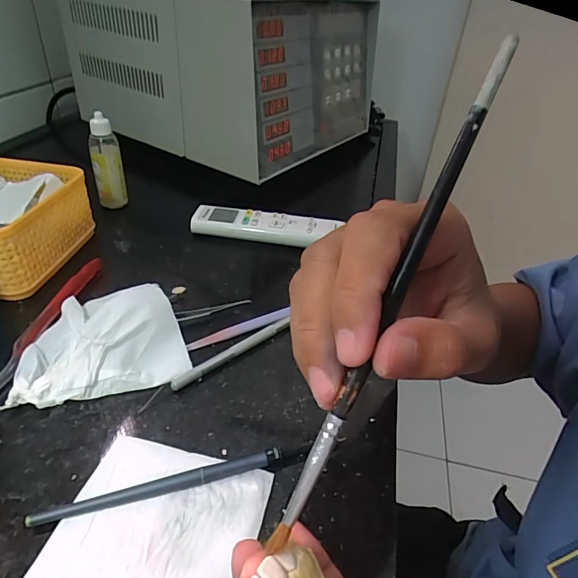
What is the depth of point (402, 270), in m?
0.14
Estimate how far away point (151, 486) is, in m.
0.22
